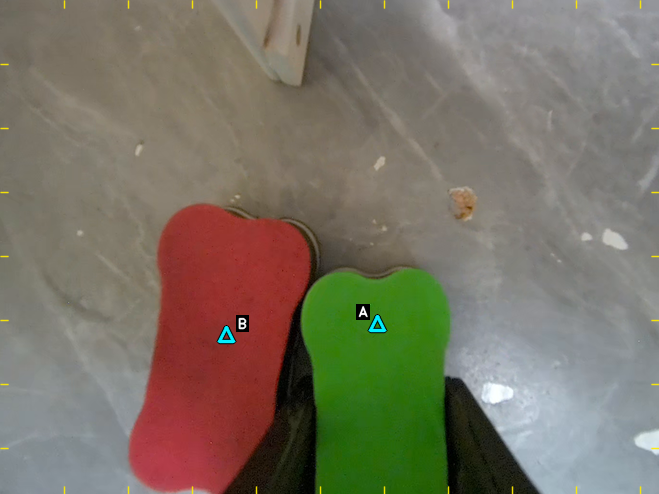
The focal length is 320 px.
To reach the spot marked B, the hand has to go left.
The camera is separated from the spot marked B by 3.4 inches.
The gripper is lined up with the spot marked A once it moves 0.0 inches to the right and 1.0 inches up.
